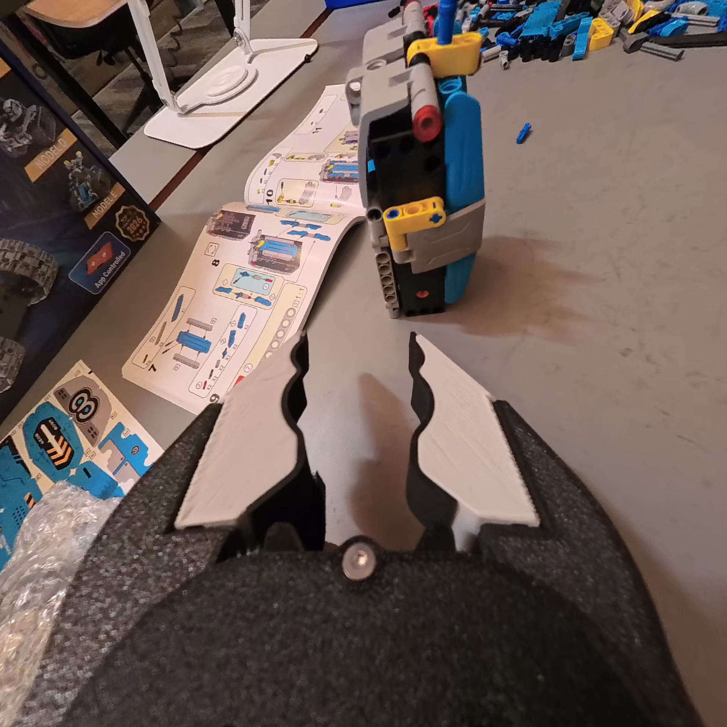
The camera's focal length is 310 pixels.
Less than 0.2 m between the lens and the upright brick model at (421,177)? (Y/N)
Y
depth from camera for the open instruction booklet at (251,275)
0.227 m
What is the depth value of the spot at (226,354)?
0.211 m
Could you estimate how far the grey bench at (590,354) is from the camera?
0.155 m
Measure how far the open instruction booklet at (251,275) and the upright brick model at (421,177) are from each other.
0.156 m
Looking at this photo, is the spot at (138,333) farther from the camera than the spot at (118,75)? (Y/N)
N
